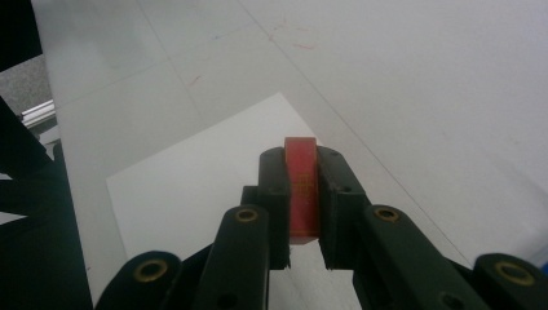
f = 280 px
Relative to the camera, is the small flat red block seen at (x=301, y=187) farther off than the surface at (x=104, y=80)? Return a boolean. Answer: false
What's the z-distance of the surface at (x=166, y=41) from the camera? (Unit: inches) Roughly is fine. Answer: I'd estimate 11 inches.
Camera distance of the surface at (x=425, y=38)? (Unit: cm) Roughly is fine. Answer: It's about 25 centimeters away.
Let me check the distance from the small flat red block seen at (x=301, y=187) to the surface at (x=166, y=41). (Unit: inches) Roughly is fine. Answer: It comes to 10 inches.
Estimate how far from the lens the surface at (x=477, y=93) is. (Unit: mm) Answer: Close to 215 millimeters.
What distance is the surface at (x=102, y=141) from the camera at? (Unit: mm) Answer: Somewhere near 220 millimeters.
